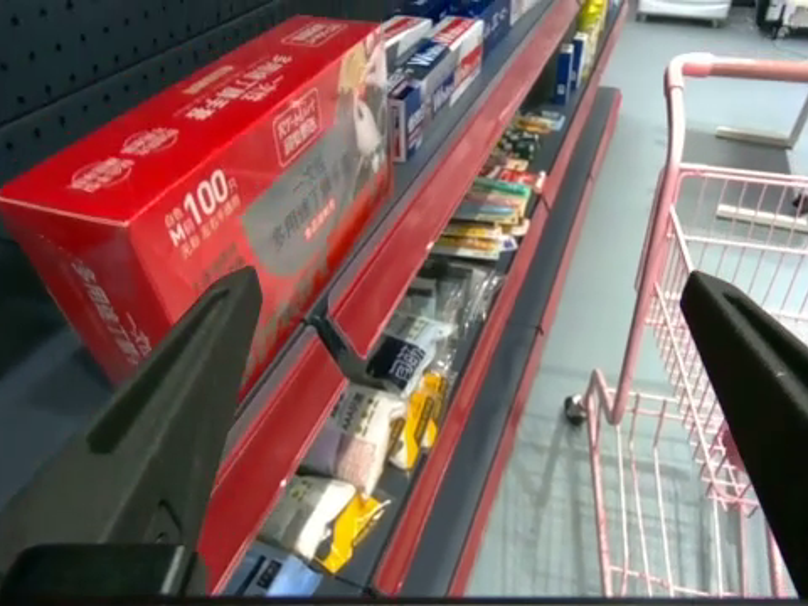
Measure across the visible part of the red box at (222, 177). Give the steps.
Real span ≈ 12.8 cm
Edges: (170, 88), (302, 312)
Span in pixels = √((302 - 170)² + (312 - 88)²) = 260 px
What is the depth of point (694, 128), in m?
2.279
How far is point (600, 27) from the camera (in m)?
1.584
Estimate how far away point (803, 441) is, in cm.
9.4
